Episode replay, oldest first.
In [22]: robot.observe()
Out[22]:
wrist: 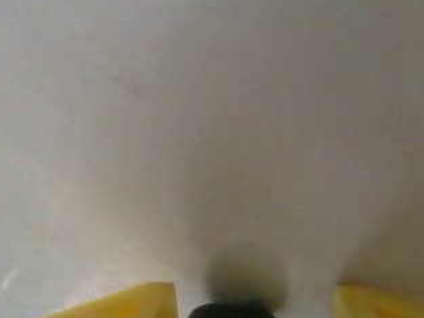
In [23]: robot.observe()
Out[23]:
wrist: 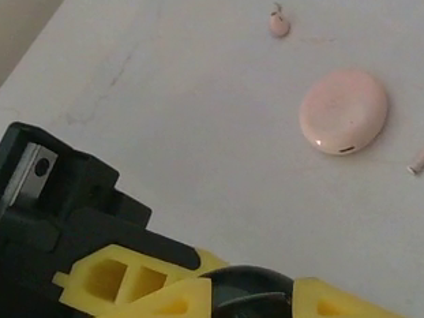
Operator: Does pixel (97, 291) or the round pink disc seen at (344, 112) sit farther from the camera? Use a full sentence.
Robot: Between pixel (97, 291) and the round pink disc seen at (344, 112), the one lying at greater depth is the round pink disc seen at (344, 112).
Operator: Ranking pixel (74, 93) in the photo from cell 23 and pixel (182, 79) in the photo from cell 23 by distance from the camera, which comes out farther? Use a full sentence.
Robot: Measured from the camera, the farther of pixel (74, 93) in the photo from cell 23 and pixel (182, 79) in the photo from cell 23 is pixel (74, 93) in the photo from cell 23.
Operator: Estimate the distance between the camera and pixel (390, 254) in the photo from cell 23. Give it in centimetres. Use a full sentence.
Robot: The photo places pixel (390, 254) in the photo from cell 23 at a depth of 25.2 cm.
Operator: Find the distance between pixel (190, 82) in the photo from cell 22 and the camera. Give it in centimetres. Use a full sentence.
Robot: The z-distance from the camera to pixel (190, 82) in the photo from cell 22 is 7.3 cm.
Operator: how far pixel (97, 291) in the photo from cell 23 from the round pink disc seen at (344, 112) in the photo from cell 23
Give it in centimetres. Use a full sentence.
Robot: Going straight from pixel (97, 291) in the photo from cell 23 to the round pink disc seen at (344, 112) in the photo from cell 23 covers 17.3 cm.
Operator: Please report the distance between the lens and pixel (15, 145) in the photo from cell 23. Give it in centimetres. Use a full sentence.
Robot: The camera sees pixel (15, 145) in the photo from cell 23 at a depth of 17.0 cm.
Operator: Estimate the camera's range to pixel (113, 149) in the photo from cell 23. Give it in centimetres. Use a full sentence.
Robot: The z-distance from the camera to pixel (113, 149) in the photo from cell 23 is 43.2 cm.
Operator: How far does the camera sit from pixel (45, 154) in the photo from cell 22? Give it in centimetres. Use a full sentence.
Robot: The camera's distance to pixel (45, 154) in the photo from cell 22 comes out to 9.1 cm.
